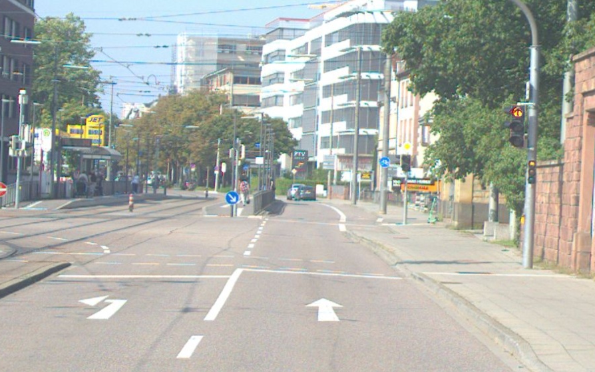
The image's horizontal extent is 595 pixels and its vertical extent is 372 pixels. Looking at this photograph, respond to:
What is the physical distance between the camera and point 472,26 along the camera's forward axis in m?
55.3

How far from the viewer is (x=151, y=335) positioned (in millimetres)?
23975

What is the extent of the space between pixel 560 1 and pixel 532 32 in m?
1.38

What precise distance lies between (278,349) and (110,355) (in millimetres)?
1815

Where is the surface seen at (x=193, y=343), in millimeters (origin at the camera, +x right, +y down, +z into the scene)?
(-1048, 1562, 22845)

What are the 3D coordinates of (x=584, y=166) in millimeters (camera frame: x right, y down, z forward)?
(5505, -363, 43890)

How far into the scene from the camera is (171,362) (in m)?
20.3

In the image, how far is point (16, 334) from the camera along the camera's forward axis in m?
23.9

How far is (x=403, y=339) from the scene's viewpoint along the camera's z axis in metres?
23.4

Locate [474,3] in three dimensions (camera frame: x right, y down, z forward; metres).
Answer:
(4.22, -4.33, 54.63)

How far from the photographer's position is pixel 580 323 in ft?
80.2

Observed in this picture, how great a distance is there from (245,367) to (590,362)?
306cm

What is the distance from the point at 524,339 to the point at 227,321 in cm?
511

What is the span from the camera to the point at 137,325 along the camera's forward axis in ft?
83.2

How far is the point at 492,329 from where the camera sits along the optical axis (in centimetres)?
2514

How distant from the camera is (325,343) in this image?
74.3 ft
